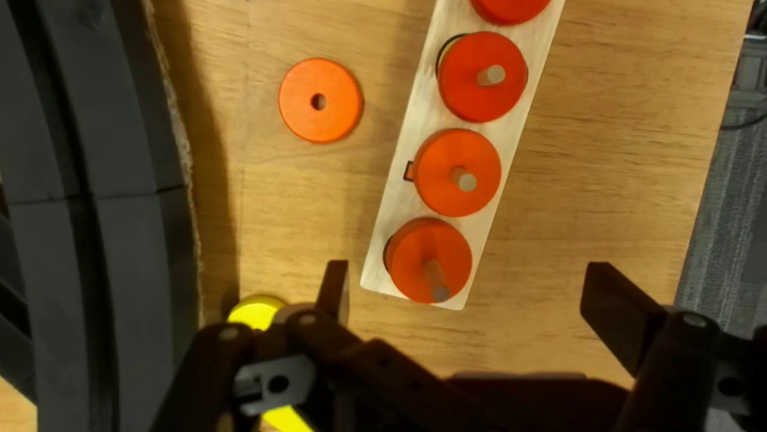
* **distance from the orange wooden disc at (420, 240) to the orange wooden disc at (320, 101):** 3 inches
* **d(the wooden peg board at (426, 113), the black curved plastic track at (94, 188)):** 6 inches
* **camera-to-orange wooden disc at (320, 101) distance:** 8 inches
